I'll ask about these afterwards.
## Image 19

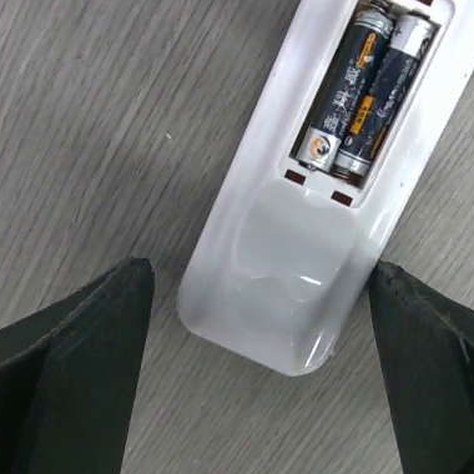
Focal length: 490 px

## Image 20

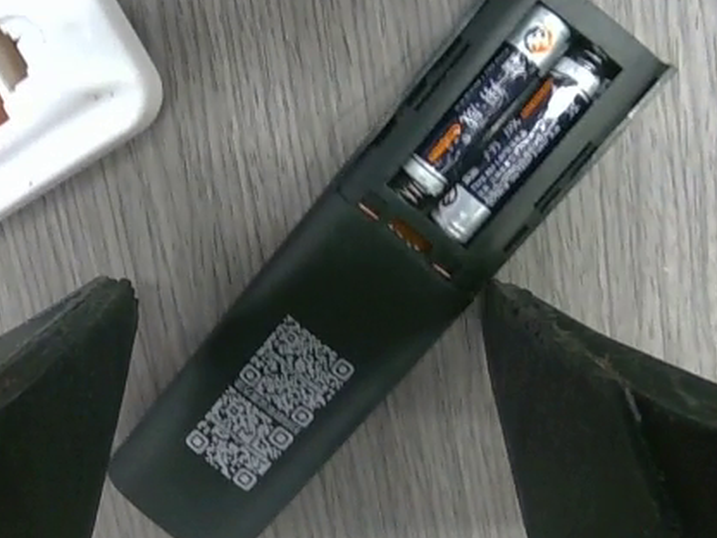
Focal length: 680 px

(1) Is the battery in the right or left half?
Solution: right
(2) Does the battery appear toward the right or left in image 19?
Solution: right
